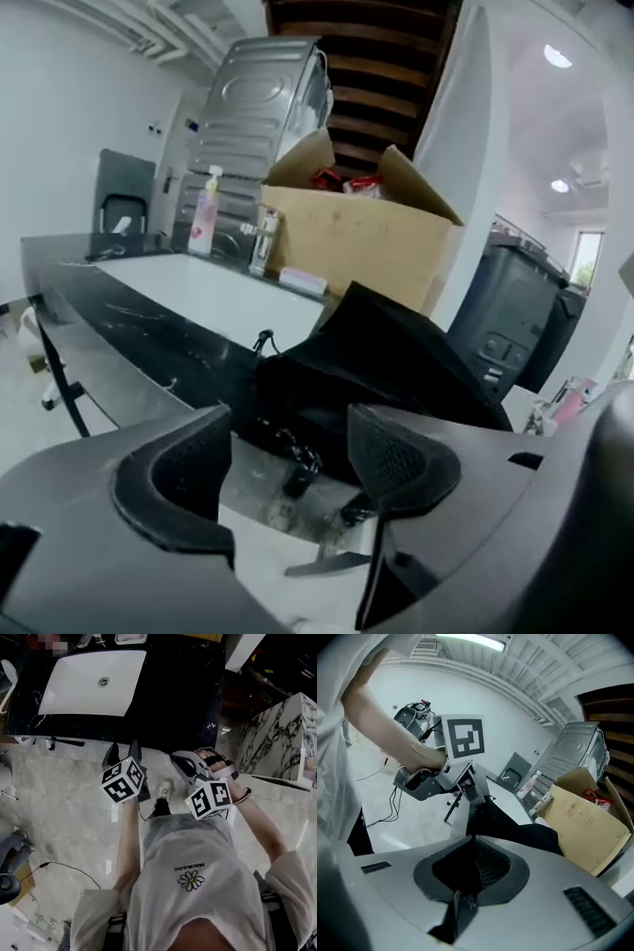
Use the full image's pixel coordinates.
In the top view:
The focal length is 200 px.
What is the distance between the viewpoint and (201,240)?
1.625 feet

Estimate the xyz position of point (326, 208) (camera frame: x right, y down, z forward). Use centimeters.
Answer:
(2.9, -27.6, 47.4)

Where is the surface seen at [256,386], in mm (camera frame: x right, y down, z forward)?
(-47, 56, 148)

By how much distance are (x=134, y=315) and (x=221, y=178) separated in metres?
0.860

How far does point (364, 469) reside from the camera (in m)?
0.078

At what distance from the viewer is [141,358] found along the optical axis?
0.120m

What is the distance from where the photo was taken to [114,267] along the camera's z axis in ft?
0.817

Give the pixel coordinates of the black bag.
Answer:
(386,356)

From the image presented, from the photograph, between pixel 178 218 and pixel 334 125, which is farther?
pixel 334 125

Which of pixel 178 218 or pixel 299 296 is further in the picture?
pixel 178 218

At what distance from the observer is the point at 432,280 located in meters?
0.495

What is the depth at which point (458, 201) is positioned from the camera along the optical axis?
0.716 meters

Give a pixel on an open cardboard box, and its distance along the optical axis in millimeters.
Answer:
(367, 243), 488 millimeters

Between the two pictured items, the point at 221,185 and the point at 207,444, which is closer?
the point at 207,444

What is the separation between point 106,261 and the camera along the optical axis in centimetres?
24.8

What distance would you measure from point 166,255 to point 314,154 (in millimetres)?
559

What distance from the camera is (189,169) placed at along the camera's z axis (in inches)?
27.73

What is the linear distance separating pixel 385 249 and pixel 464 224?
0.681ft

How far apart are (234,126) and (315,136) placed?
529mm
